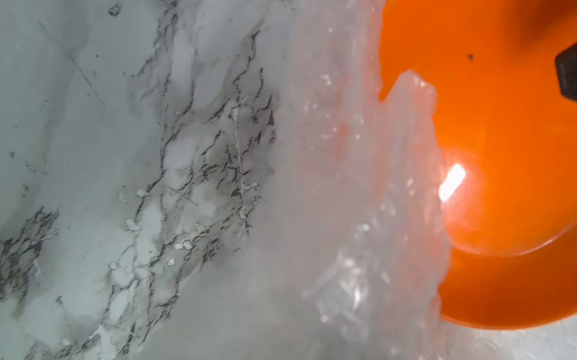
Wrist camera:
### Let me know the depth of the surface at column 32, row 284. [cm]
Around 23.8 cm

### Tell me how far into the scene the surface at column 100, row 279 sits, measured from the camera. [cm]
Around 22.5 cm

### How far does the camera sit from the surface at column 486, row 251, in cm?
Around 15.0 cm

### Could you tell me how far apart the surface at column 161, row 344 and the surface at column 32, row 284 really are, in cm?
Around 8.2 cm

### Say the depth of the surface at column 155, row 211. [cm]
Around 20.6 cm

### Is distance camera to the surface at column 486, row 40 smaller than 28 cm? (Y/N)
Y

